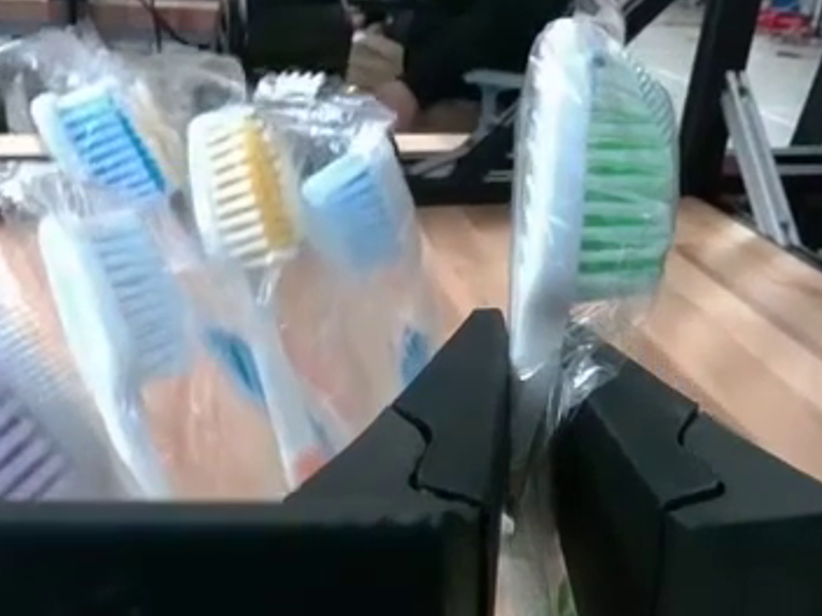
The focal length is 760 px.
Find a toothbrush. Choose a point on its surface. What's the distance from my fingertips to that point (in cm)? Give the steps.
Where the fingertips would meet: at (525, 359), depth ≈ 11.0 cm
Toothbrush: at (115, 290), depth ≈ 13.7 cm
Ahead = object depth - fingertip depth = 13.7 - 11.0 = 2.7 cm
Right of the fingertips ≈ -7.2 cm
Down from the fingertips ≈ -0.8 cm
Distance = √(ahead² + right² + down²) = √(2.7² + (-7.2)² + (-0.8)²) = 7.7 cm
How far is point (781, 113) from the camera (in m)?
4.236
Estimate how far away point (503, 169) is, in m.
0.614
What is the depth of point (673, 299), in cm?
48.1
